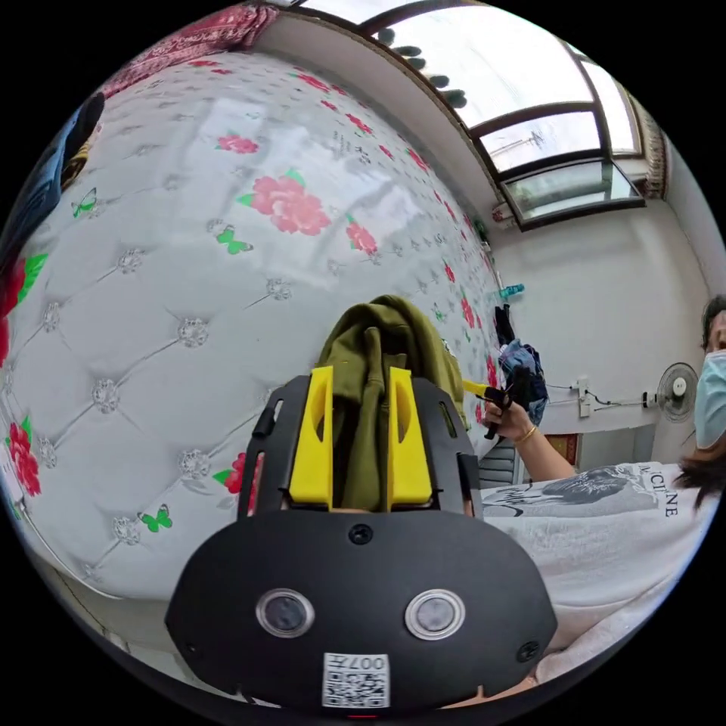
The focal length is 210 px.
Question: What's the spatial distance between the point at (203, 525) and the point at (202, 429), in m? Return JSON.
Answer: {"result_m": 0.108}

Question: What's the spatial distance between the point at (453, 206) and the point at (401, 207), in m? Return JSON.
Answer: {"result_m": 1.057}

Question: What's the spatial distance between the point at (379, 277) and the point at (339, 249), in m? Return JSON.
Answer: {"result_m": 0.103}

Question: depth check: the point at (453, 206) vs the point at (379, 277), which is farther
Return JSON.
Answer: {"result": "point at (453, 206)"}

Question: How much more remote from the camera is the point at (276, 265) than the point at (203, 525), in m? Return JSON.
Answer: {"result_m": 0.112}

